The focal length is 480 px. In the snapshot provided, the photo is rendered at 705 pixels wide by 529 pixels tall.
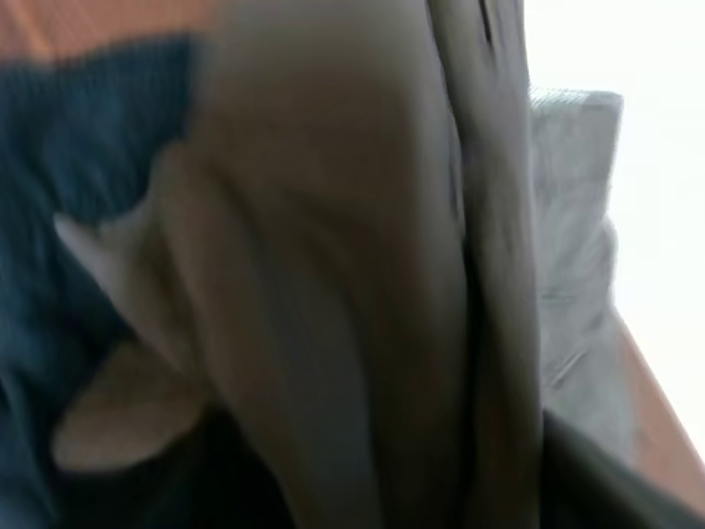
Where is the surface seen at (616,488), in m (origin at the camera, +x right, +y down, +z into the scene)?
(0.037, 0.031, 0.064)

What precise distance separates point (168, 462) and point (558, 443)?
65 millimetres

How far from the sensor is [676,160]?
15.49 inches

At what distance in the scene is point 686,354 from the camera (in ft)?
1.58

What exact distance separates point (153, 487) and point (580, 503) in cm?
6.4

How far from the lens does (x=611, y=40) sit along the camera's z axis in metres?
0.38

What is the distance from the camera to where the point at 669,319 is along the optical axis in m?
0.47

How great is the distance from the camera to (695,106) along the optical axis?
1.200ft

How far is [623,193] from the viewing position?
0.44 meters

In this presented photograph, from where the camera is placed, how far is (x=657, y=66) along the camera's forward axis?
0.37m

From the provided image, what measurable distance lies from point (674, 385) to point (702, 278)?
15.0 centimetres

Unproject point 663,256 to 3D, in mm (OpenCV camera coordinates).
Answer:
(302, -8, 443)

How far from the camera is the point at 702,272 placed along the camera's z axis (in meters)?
0.43

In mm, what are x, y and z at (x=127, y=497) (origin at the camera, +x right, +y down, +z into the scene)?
(-30, 31, 65)

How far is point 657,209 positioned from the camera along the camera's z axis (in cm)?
42.5
